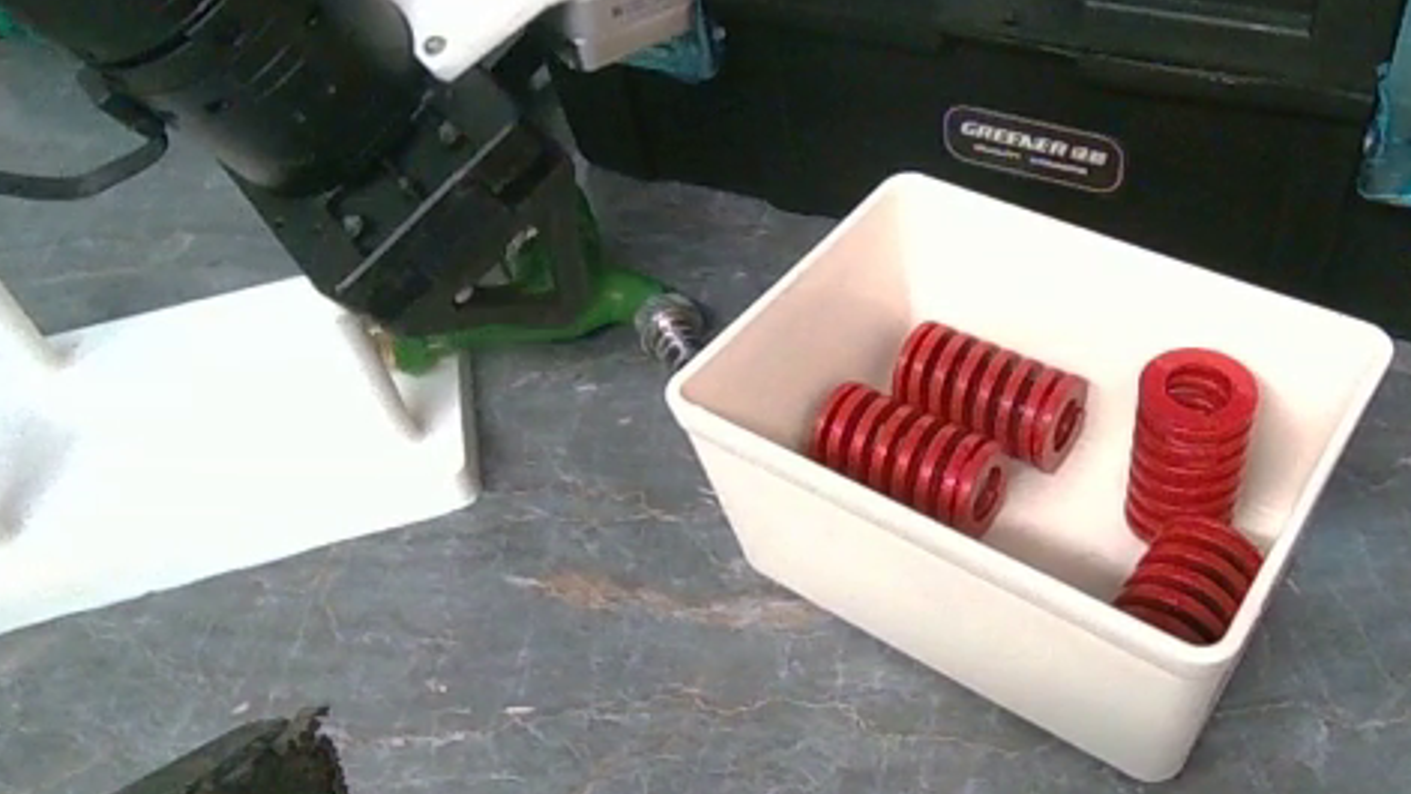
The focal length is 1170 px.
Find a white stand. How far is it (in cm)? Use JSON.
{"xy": [166, 447], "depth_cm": 36.2}
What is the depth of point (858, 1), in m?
0.352
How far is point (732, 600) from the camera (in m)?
0.324
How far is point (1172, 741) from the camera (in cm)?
25.3
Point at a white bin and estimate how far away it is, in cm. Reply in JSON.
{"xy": [1005, 612], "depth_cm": 25.1}
